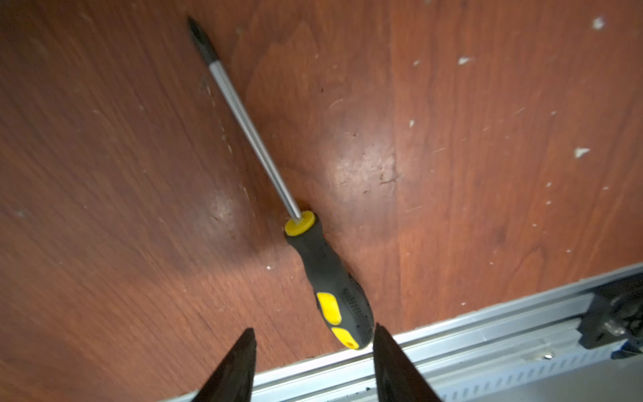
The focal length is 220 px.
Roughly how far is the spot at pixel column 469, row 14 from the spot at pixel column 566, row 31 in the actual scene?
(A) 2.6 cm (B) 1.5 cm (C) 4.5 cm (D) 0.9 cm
C
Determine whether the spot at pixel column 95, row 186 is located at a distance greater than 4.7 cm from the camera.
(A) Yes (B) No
A
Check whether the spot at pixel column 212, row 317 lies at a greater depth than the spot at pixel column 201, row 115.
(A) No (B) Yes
B
